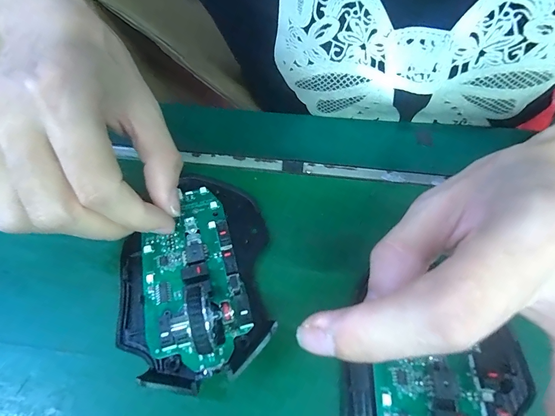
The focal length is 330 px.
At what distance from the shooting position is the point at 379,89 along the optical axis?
201 mm

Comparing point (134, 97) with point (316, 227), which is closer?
point (134, 97)

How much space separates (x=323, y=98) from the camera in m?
0.220

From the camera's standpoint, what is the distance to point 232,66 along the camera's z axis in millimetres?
332

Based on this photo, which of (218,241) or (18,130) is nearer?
(18,130)

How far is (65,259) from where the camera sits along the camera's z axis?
45.7cm

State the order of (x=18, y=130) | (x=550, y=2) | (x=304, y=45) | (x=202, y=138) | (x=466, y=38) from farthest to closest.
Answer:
1. (x=202, y=138)
2. (x=304, y=45)
3. (x=466, y=38)
4. (x=550, y=2)
5. (x=18, y=130)

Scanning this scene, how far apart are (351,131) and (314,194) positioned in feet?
0.217

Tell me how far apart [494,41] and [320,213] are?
126 mm

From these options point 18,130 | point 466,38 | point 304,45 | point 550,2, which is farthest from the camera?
point 304,45

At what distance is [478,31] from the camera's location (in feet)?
0.554

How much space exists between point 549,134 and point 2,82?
218 mm

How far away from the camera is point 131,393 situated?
0.436 metres

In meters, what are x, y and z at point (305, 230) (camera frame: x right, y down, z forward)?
(0.016, 0.013, 0.185)

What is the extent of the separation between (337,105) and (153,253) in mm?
151

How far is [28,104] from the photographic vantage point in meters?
0.121

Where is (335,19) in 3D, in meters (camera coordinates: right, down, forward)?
(0.033, -0.108, 0.187)

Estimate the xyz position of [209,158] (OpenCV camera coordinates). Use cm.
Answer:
(-4.6, -3.3, 22.1)

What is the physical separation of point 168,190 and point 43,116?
0.058 metres

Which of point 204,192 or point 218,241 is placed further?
point 204,192

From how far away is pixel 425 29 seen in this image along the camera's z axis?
182 millimetres

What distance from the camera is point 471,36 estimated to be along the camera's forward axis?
0.171 meters

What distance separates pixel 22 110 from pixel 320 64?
0.504ft
